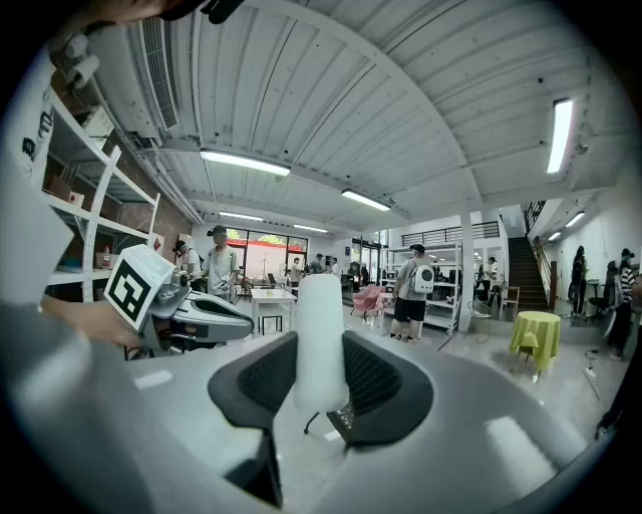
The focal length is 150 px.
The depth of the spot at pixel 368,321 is 11.0 feet.
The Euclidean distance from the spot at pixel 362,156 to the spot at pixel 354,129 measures 1.7 feet.
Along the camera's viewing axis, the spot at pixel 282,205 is 12.7 feet out.
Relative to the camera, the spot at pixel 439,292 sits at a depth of 9.3 feet.
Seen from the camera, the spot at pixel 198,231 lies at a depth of 13.4 feet.
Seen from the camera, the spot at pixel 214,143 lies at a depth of 5.2 feet.
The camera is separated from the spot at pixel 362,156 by 6.4 feet.
